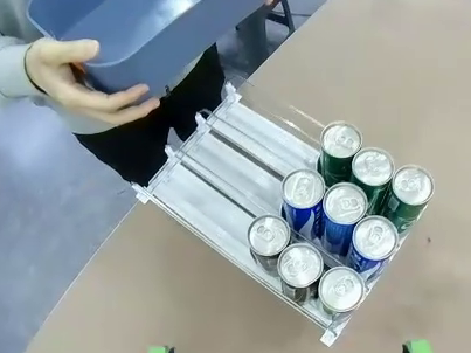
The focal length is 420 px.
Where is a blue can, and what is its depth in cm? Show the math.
Location: (303, 188)
Edge pixels: (283, 205), (321, 205)
Size in pixels = 321 − 283 = 38 px
Real size ≈ 4.5 cm
Distance = focal length × real size / size in pixels = 420 × 4.5 / 38 = 49.7 cm
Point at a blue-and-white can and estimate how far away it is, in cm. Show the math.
Location: (375, 234)
Edge pixels: (353, 235), (389, 258)
Size in pixels = √((389 − 353)² + (258 − 235)²) = 43 px
Real size ≈ 4.9 cm
Distance = focal length × real size / size in pixels = 420 × 4.9 / 43 = 47.9 cm
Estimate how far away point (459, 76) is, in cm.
70.6
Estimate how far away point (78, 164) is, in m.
1.72
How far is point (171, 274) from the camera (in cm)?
61.0
